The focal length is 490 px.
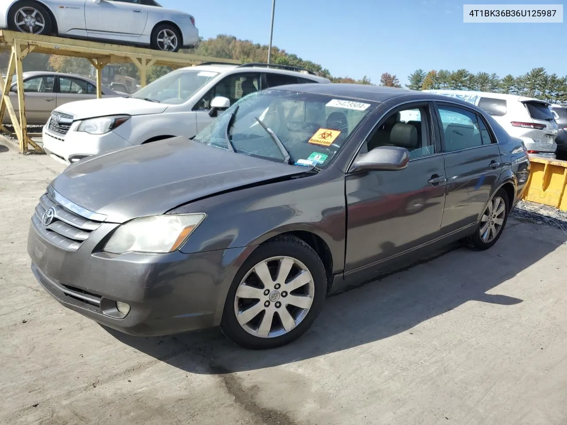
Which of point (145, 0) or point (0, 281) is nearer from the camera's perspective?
point (0, 281)

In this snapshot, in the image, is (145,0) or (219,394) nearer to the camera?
(219,394)

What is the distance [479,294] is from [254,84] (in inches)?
186

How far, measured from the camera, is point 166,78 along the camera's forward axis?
7.61 m

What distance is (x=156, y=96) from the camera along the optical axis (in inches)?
282

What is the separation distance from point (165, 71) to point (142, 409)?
7663 centimetres

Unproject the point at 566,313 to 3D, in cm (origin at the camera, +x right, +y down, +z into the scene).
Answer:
(235, 84, 408)

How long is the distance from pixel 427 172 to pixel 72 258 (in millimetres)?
2727

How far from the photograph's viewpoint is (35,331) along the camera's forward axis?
10.5 feet

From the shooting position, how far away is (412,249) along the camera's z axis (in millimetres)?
4074

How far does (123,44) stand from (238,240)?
9.92m

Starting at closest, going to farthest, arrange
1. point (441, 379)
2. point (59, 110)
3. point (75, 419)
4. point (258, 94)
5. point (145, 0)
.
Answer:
point (75, 419) < point (441, 379) < point (258, 94) < point (59, 110) < point (145, 0)

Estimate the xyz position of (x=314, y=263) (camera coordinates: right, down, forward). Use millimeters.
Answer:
(201, 329, 3158)

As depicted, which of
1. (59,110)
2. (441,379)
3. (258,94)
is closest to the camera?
(441,379)

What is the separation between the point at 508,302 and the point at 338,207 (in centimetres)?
194

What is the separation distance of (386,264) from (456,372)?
1036 millimetres

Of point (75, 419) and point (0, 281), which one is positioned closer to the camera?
point (75, 419)

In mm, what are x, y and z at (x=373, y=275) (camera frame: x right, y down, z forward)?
(829, 577, 4523)

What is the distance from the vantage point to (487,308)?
4020 mm

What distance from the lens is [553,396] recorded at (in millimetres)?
2924

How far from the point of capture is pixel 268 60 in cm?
2177

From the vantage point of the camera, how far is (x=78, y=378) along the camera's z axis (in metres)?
2.76

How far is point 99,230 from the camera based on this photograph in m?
2.70
